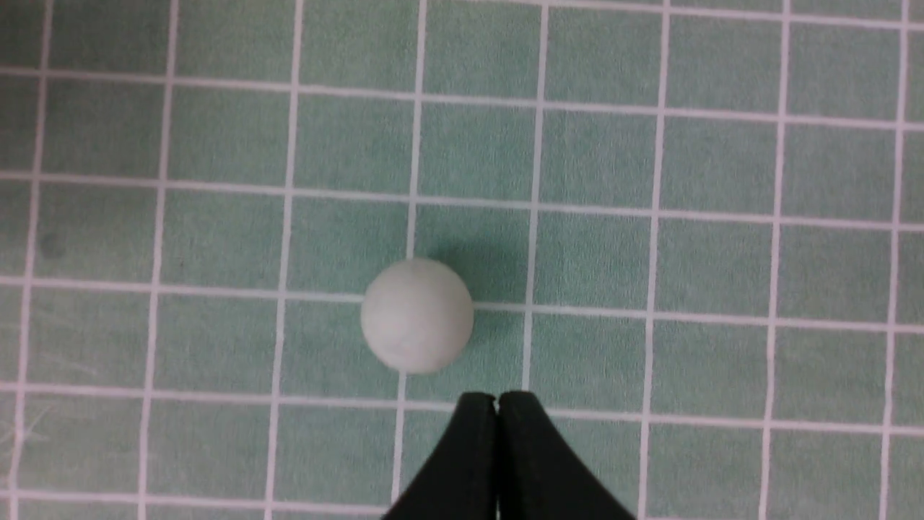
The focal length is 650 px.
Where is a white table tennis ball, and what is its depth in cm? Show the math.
Location: (419, 311)
Edges: (417, 258), (417, 373)
Span in pixels = 373 − 258 = 115 px
Actual span ≈ 3.9 cm
Depth = focal length × actual span / span in pixels = 650 × 3.9 / 115 = 22.0 cm
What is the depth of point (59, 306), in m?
0.251
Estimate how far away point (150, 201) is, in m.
0.252
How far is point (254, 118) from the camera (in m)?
0.254
